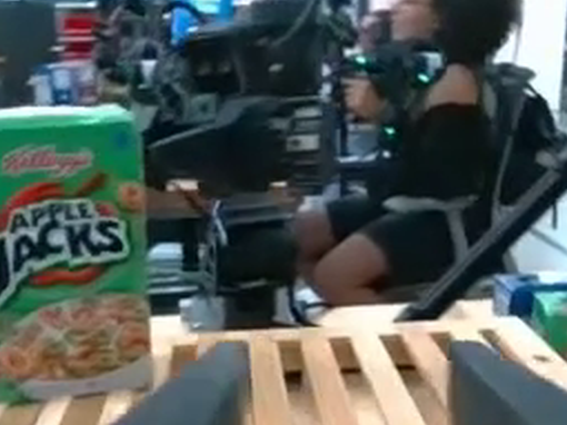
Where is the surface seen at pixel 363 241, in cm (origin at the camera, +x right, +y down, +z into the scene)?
(21.8, 8.0, 196.5)

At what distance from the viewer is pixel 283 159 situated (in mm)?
459

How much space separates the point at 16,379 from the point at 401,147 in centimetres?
169.7

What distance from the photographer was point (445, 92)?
6.100 feet

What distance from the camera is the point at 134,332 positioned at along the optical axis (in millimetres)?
320

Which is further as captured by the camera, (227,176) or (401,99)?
(401,99)

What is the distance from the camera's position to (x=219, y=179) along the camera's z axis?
1.474 feet

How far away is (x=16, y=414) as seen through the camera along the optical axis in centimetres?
30.4

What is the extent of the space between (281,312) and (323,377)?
36.2 cm

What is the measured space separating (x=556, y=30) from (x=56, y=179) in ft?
14.55

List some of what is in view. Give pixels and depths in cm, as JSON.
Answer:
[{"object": "person", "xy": [432, 134], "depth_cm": 188.3}]

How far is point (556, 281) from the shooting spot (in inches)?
24.06

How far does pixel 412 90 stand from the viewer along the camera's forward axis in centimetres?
188.8

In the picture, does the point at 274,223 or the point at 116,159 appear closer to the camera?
the point at 116,159

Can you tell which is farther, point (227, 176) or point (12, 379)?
point (227, 176)

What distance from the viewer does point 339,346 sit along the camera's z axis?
37.8 centimetres

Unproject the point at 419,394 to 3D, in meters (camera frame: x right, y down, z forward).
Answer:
(0.062, 0.084, 0.325)

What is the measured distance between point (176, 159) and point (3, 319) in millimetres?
162
